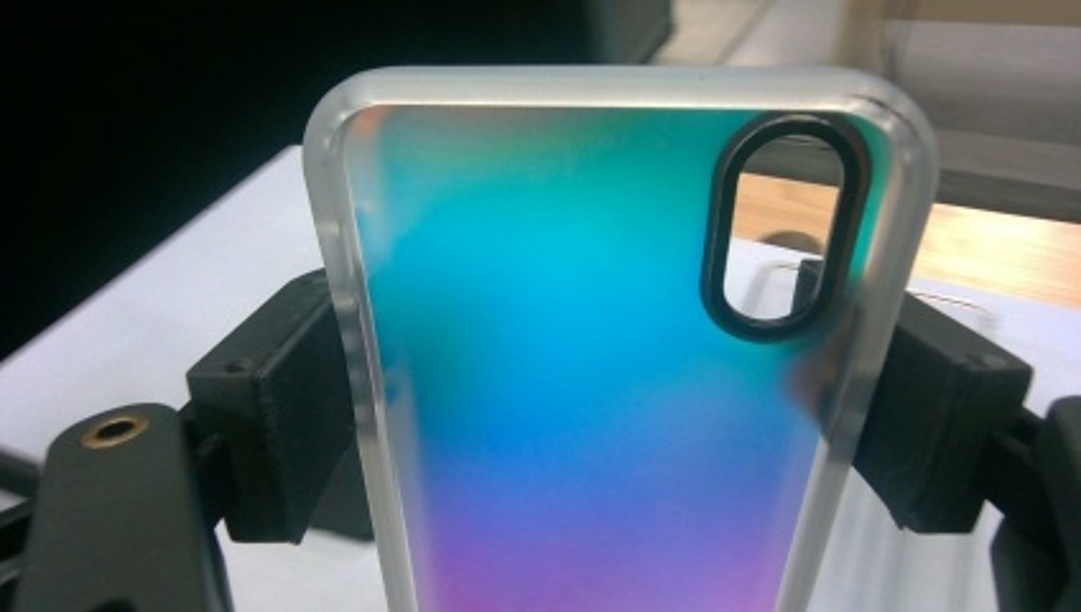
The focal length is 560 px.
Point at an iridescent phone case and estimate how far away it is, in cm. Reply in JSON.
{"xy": [600, 383], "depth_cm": 8.0}
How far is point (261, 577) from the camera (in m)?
0.31
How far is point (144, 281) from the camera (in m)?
0.53
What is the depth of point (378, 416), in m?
0.09
